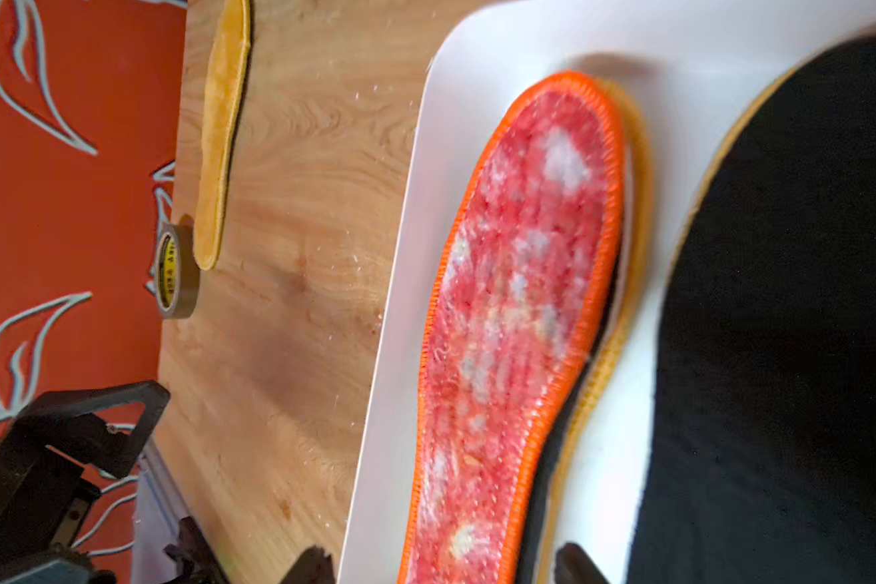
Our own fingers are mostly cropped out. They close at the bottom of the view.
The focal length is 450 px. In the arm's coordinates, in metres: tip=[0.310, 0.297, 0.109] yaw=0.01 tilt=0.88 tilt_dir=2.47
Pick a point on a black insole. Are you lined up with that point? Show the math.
Black insole: pixel (874, 395)
Spot straight below the gripper: (624, 472)
Gap right in the picture ≈ 0.067 m
Gap up in the picture ≈ 0.034 m
Picture right, in the arm's axes = (cos(yaw), sin(yaw)) = (cos(0.01), sin(0.01)) = (1.000, 0.010)
Picture up, in the arm's axes = (-sin(yaw), cos(yaw)) = (-0.010, 1.000)
Move = gap right × picture right + gap up × picture up = 0.067 × (1.000, 0.010) + 0.034 × (-0.010, 1.000) = (0.067, 0.035) m
New position = tip + move = (0.310, 0.297) + (0.067, 0.035) = (0.377, 0.332) m
Distance to move = √(0.067² + 0.035²) = 0.076 m
Lined up (within 0.02 m)? 0.076 ≥ 0.02, so no
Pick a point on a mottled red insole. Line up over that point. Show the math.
Mottled red insole: pixel (531, 250)
Spot straight below the gripper: (624, 472)
Gap right in the picture ≈ -0.021 m
Gap up in the picture ≈ 0.075 m
Picture right, in the arm's axes = (cos(yaw), sin(yaw)) = (cos(0.01), sin(0.01)) = (1.000, 0.010)
Picture up, in the arm's axes = (-sin(yaw), cos(yaw)) = (-0.010, 1.000)
Move = gap right × picture right + gap up × picture up = -0.021 × (1.000, 0.010) + 0.075 × (-0.010, 1.000) = (-0.022, 0.075) m
New position = tip + move = (0.310, 0.297) + (-0.022, 0.075) = (0.288, 0.372) m
Distance to move = √((-0.022)² + 0.075²) = 0.078 m
Lined up before moving (within 0.02 m)? 0.078 ≥ 0.02, so no
